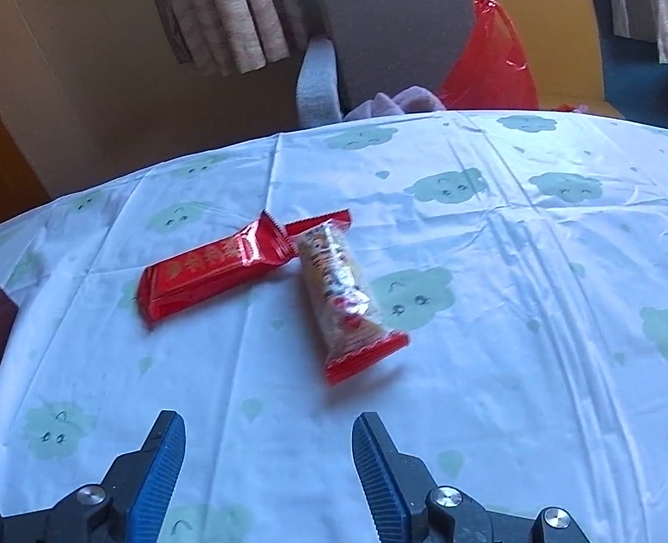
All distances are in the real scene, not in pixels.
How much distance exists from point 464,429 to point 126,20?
1486 mm

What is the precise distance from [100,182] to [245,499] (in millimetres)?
1750

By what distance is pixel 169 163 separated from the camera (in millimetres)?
446

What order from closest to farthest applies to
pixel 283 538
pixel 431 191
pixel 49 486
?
pixel 283 538
pixel 49 486
pixel 431 191

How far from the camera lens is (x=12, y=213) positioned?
1304mm

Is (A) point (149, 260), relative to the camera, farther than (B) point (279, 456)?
Yes

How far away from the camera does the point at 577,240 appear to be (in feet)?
0.757

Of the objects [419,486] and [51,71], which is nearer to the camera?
[419,486]

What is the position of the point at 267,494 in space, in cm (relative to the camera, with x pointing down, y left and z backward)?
(9.7, 2.7, -14.9)

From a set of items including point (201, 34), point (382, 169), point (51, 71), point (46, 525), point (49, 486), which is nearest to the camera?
point (46, 525)

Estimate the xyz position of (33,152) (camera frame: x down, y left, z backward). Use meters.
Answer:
(-0.614, 1.354, -1.365)

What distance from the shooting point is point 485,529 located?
6.3cm

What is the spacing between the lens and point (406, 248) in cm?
25.4

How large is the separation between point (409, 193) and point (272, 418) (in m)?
0.196

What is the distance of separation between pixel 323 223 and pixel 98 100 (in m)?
1.474

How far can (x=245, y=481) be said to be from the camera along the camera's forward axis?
0.509 ft

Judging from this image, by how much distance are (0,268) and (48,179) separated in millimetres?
1508

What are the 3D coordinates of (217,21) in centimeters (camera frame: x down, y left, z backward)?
(-66.3, 26.8, -83.5)

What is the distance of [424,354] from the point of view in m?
0.194

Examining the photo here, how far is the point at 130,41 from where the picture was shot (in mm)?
1073

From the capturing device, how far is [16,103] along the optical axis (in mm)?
1182

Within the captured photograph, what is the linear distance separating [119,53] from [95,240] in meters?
1.199

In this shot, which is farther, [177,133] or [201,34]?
[177,133]
